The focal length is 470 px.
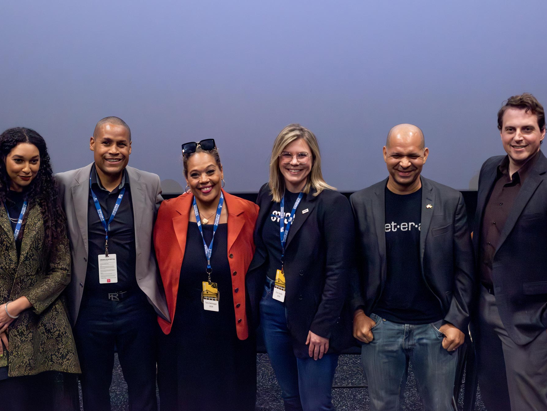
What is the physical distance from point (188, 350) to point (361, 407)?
4.72 feet

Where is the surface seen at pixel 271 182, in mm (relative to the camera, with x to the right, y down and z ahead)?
(-10, -108, 2184)

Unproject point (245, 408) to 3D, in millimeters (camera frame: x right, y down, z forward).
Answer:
(-134, 981, 2244)

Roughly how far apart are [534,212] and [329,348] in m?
1.04

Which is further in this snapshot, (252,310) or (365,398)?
(365,398)

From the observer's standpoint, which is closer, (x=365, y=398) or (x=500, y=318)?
(x=500, y=318)

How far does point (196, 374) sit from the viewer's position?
86.6 inches

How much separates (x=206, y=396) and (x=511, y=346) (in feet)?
4.56

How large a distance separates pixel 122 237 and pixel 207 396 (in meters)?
0.86

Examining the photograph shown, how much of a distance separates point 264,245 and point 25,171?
1129 mm

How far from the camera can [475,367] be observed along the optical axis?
7.77ft

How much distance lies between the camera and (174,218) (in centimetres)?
223

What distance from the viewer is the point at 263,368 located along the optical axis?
3681 millimetres

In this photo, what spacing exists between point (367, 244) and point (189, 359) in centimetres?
100

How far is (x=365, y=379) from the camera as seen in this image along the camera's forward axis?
11.4 feet

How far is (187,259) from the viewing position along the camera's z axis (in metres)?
2.15

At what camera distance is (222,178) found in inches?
89.4

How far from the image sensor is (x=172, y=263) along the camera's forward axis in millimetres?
2171

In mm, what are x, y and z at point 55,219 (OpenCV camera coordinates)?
(-1015, 63, 2154)

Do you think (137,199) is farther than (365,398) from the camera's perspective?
No

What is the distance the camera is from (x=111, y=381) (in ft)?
7.47
